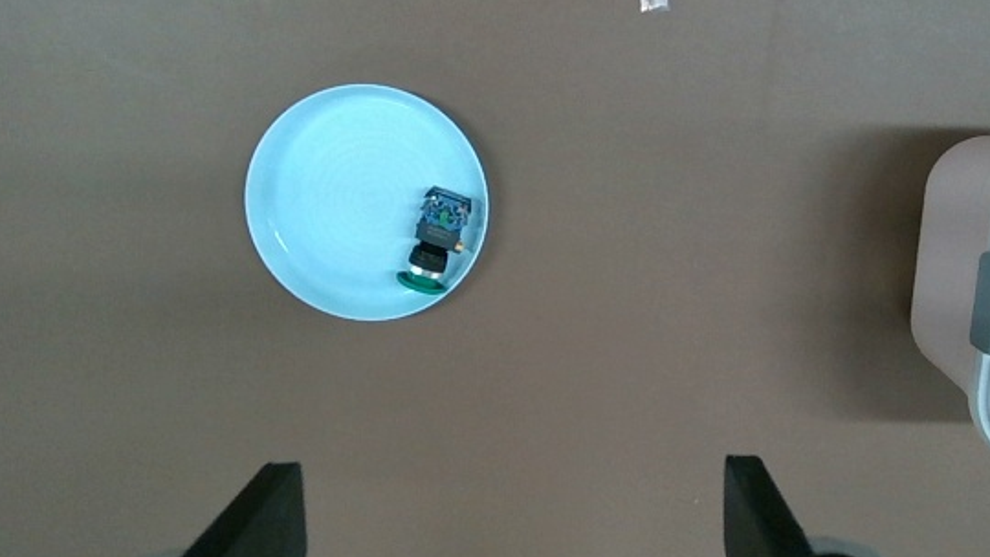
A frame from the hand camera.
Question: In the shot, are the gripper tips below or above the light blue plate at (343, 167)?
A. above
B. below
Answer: B. below

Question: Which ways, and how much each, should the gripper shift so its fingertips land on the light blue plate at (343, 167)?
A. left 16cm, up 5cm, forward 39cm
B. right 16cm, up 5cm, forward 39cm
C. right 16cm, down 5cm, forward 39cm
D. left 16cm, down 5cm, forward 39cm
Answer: A. left 16cm, up 5cm, forward 39cm

